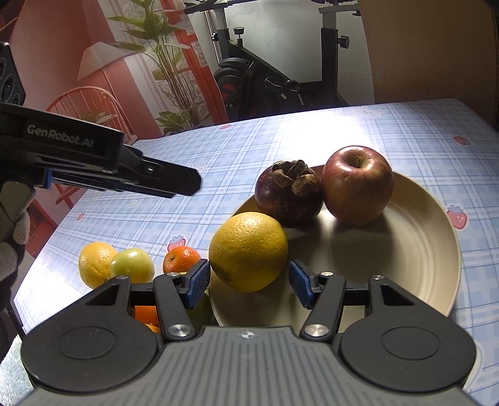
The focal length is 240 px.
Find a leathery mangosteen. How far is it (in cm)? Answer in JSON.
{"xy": [288, 195], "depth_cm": 17.1}
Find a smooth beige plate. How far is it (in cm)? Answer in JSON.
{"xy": [414, 249], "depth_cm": 13.5}
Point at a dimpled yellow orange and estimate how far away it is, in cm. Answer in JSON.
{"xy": [247, 251], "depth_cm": 12.5}
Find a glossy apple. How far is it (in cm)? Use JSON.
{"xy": [357, 184], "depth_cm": 14.9}
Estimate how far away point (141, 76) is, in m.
0.81
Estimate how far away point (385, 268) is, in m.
0.14
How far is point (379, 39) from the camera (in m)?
0.33
